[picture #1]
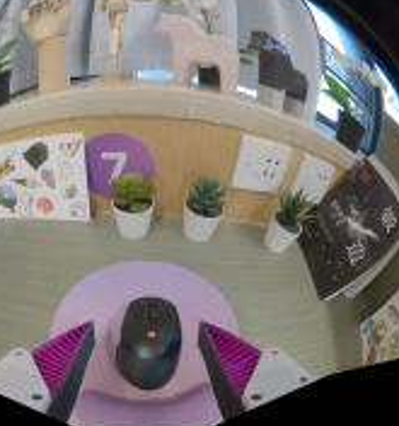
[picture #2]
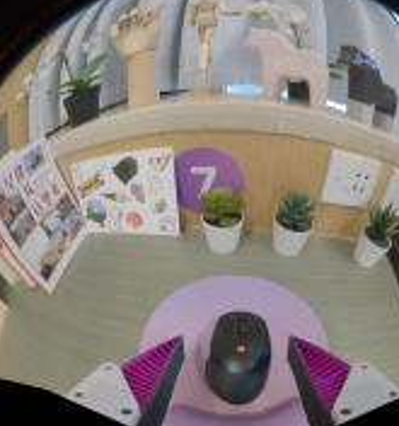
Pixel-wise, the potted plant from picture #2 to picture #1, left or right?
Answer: left
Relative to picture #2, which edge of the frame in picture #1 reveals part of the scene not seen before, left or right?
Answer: right
